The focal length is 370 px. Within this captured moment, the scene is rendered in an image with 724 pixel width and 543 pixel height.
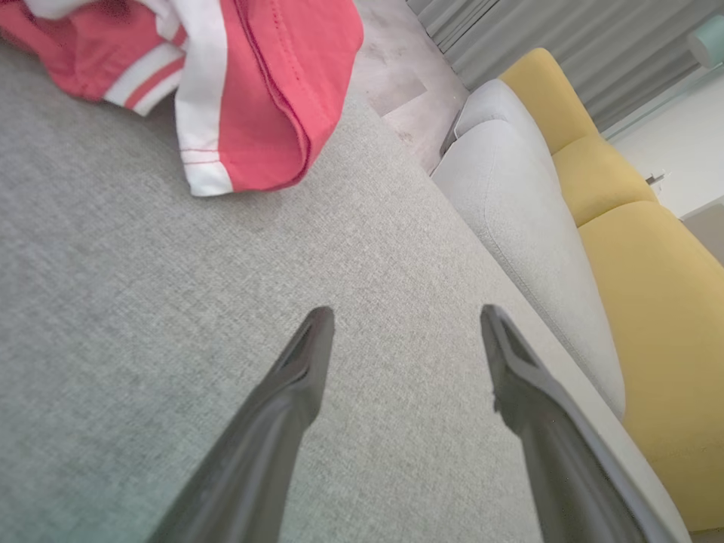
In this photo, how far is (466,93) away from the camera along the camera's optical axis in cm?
311.3

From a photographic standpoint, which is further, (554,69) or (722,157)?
(554,69)

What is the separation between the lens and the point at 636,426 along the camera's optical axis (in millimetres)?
707

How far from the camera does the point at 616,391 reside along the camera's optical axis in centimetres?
67.1

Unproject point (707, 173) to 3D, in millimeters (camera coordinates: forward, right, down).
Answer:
(1651, 1731, -501)

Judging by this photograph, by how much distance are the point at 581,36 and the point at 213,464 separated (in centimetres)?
384.4

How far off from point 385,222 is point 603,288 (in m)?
1.164

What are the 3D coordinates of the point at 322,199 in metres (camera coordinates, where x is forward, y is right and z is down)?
(0.212, -0.021, -0.040)

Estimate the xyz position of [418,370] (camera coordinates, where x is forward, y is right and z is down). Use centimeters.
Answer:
(19.5, 3.1, 5.4)

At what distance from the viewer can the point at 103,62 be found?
0.140m

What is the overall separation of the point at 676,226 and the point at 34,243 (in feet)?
5.224

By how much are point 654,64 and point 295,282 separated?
391.6 centimetres

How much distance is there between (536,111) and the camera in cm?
249.6

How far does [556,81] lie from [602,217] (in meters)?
1.442

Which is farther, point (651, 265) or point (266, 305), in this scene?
point (651, 265)

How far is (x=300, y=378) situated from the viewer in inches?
3.24

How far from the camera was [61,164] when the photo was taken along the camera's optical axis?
13.1 centimetres

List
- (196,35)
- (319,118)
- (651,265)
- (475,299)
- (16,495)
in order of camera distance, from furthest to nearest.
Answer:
(651,265), (475,299), (319,118), (196,35), (16,495)

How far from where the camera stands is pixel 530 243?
643 millimetres

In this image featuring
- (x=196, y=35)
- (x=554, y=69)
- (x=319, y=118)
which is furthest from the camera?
(x=554, y=69)

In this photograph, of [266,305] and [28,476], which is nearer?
[28,476]

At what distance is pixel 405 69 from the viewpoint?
202.8 cm
